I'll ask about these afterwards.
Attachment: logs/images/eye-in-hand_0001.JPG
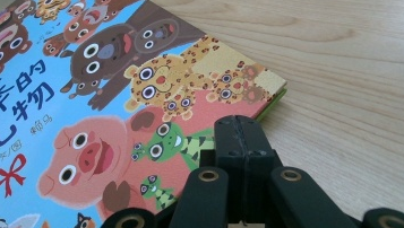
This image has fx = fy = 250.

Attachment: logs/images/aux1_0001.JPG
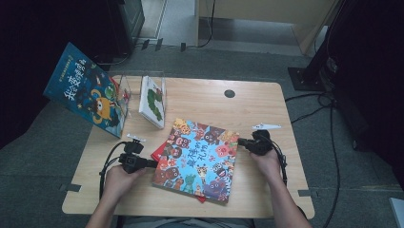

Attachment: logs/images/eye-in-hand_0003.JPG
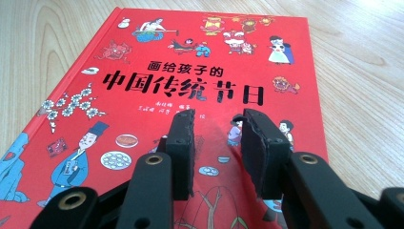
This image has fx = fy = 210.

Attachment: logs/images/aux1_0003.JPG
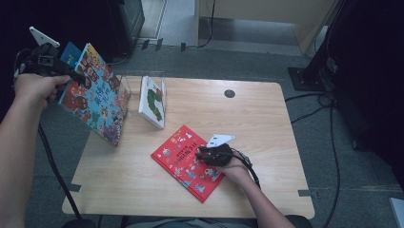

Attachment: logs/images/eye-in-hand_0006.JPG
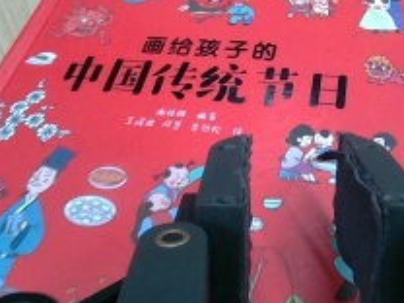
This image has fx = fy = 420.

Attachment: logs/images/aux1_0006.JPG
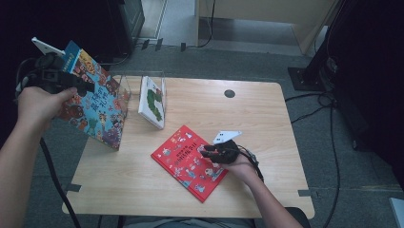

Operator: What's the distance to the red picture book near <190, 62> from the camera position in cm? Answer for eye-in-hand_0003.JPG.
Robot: ~14.9 cm.
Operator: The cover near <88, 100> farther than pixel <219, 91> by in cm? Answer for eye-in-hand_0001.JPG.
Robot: ~4.3 cm.
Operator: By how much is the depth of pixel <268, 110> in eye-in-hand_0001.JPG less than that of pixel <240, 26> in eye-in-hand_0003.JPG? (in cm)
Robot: 4.6 cm.
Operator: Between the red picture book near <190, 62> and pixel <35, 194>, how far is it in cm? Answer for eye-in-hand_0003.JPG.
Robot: ~11.8 cm.
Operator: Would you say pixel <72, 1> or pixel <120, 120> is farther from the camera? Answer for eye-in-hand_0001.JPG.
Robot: Pixel <72, 1>.
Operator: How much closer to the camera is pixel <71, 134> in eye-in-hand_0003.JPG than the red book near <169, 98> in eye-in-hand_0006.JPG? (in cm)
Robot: 3.5 cm.
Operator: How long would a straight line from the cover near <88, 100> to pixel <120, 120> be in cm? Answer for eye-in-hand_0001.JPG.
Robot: ~4.1 cm.
